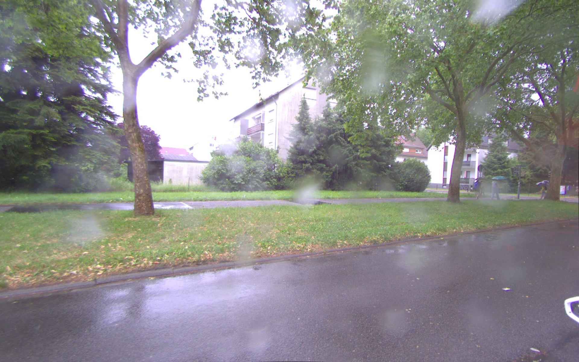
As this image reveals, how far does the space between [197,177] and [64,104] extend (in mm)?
11273

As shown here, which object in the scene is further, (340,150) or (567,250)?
(340,150)

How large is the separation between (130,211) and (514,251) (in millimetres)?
9359

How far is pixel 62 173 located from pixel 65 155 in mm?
1128

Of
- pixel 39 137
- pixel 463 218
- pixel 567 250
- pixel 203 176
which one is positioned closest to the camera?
pixel 567 250

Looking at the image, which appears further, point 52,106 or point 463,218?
point 52,106

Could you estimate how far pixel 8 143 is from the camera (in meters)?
15.9

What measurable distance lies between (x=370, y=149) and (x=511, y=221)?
22482mm

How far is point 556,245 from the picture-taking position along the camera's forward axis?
23.3 feet

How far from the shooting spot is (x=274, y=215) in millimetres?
9222

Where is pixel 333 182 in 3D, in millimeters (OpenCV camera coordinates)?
(4303, -108, 30790)

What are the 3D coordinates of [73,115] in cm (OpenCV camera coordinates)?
(-1300, -388, 1765)

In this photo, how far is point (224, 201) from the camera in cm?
1248

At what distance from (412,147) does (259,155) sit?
53.8 meters

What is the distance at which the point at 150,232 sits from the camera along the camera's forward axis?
634cm

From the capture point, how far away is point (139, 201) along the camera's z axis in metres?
8.08

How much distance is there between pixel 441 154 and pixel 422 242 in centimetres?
5316

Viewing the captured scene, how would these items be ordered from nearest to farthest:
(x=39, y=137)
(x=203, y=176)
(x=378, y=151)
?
(x=39, y=137) → (x=203, y=176) → (x=378, y=151)

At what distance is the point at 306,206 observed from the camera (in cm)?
1145

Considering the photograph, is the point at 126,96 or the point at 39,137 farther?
the point at 39,137

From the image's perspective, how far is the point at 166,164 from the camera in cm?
2642

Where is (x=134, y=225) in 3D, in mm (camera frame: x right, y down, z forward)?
(-3612, 929, 6834)

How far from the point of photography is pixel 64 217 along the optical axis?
7.08 metres
